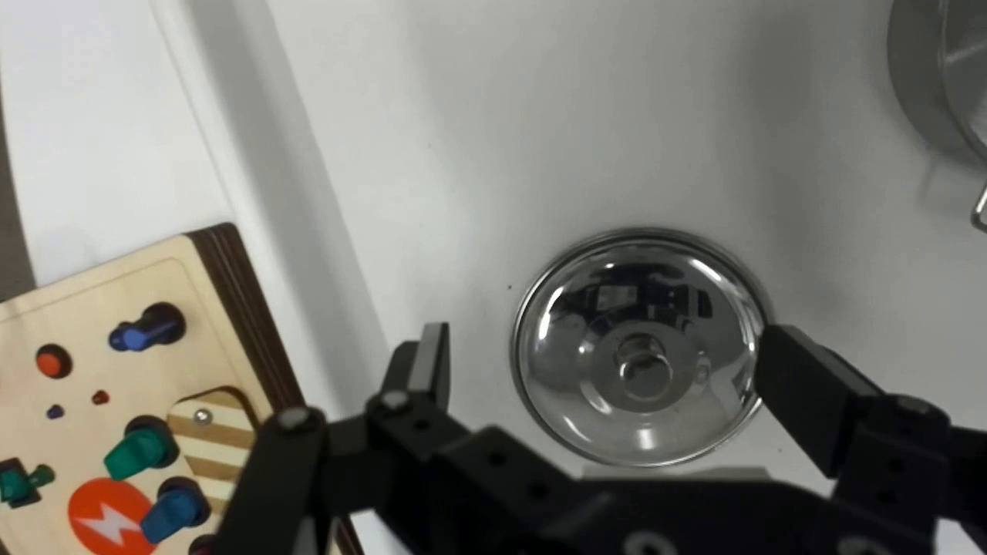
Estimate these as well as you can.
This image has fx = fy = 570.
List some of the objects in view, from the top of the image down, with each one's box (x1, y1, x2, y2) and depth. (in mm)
- stainless steel pot: [888, 0, 987, 232]; 168 mm
- wooden busy board: [0, 224, 303, 555]; 221 mm
- silver metal pot lid: [512, 229, 770, 466]; 207 mm

